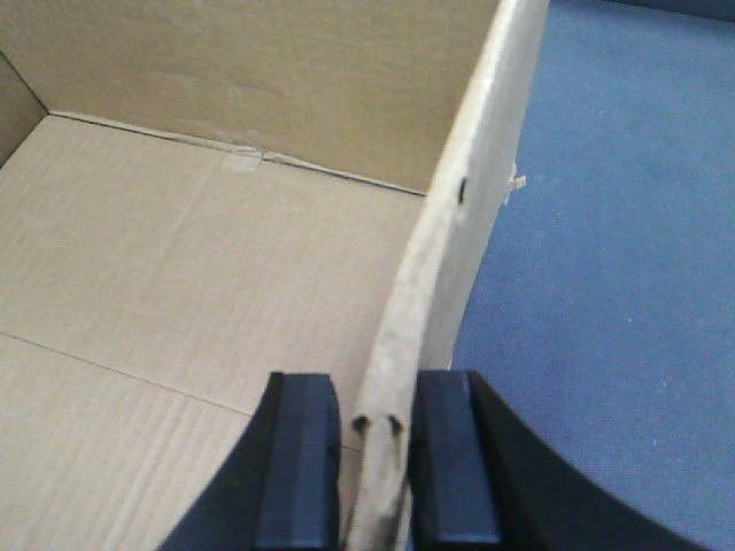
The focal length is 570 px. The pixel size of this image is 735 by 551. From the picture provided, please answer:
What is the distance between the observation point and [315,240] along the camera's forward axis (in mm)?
328

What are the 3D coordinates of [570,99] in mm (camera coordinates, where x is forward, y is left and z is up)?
(660, -235, 180)

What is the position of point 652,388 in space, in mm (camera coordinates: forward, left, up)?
(458, -229, -107)

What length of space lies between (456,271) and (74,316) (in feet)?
0.811

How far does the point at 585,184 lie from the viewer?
0.577 meters

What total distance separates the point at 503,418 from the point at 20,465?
276 millimetres

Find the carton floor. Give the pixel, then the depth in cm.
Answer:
(173,277), 32.2 cm

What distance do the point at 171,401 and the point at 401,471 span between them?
22.7 cm

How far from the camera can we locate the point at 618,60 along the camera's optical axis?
2.303 feet

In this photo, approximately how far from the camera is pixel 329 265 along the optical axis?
0.320m

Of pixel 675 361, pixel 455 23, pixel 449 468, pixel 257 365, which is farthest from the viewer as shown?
pixel 675 361

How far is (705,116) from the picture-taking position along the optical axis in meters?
0.644

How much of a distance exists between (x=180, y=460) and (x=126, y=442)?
0.030 meters

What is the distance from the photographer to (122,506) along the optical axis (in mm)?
263

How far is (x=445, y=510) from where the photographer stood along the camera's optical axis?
0.249ft

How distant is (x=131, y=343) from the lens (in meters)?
0.303

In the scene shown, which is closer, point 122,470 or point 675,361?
point 122,470

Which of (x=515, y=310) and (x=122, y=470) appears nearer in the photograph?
(x=122, y=470)
